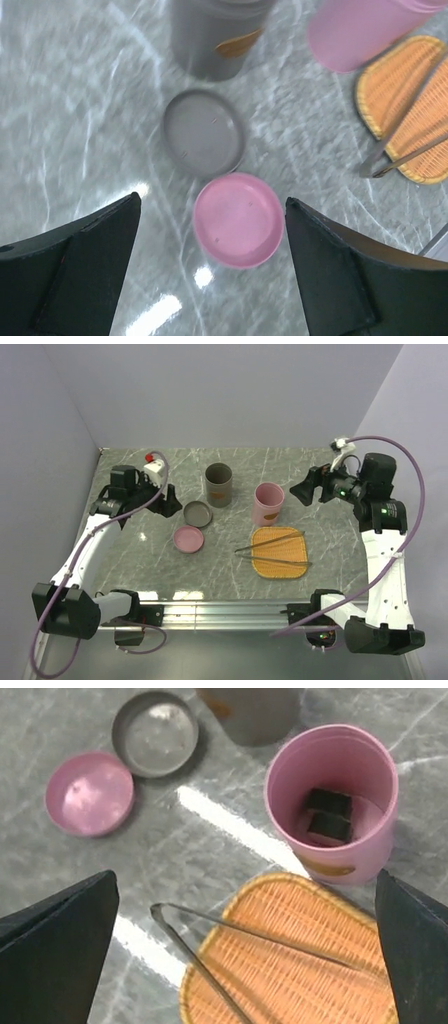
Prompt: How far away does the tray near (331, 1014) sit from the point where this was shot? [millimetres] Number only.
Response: 438

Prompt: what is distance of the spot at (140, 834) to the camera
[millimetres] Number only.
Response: 567

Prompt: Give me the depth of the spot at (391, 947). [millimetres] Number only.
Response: 128

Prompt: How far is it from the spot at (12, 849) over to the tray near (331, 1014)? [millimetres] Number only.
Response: 457

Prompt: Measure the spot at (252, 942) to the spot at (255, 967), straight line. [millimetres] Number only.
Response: 26

